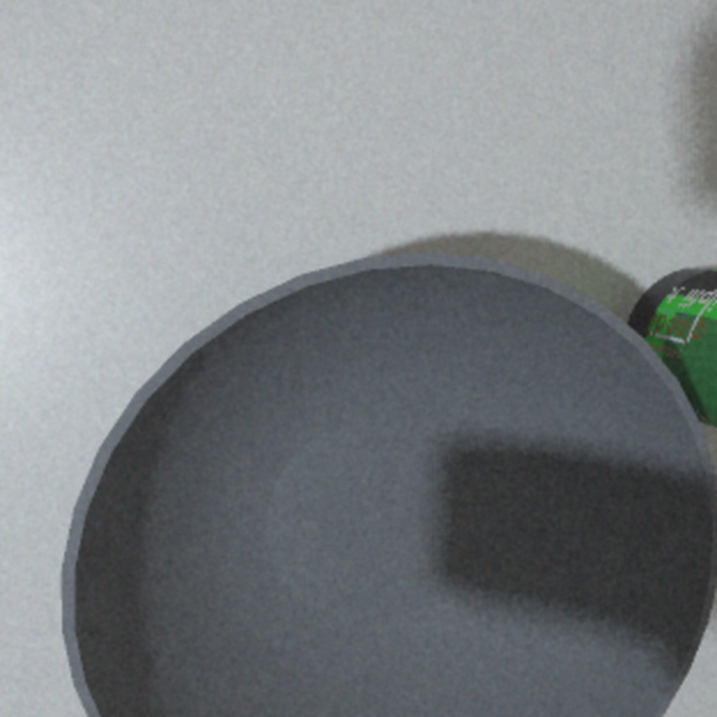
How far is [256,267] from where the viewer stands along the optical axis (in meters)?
0.257

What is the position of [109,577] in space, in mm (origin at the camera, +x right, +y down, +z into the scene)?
(-68, 60, 216)

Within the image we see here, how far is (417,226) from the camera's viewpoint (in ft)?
0.866

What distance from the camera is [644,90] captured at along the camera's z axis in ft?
0.886

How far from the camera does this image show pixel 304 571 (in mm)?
271

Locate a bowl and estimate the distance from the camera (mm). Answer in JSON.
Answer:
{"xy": [391, 554], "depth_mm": 275}

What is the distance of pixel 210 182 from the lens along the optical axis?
25.1 cm

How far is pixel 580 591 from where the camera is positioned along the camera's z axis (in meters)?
0.266

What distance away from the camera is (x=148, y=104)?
0.245 meters

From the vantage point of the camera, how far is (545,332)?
232 millimetres
